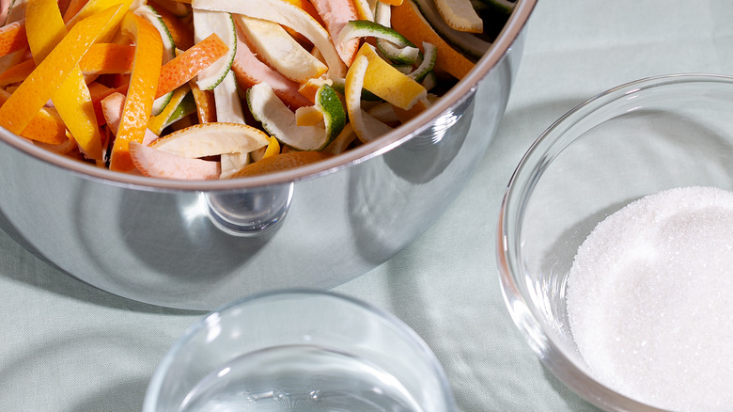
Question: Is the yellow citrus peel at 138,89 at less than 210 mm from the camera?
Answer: no

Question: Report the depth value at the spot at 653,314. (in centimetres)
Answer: ~47.2 cm

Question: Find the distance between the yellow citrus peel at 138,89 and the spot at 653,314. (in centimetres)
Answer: ~22.4 cm

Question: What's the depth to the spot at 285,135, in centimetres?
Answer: ~47.1 cm

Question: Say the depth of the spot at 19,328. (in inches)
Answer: ~19.5 in

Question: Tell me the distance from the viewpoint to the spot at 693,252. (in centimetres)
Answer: ~48.7 cm

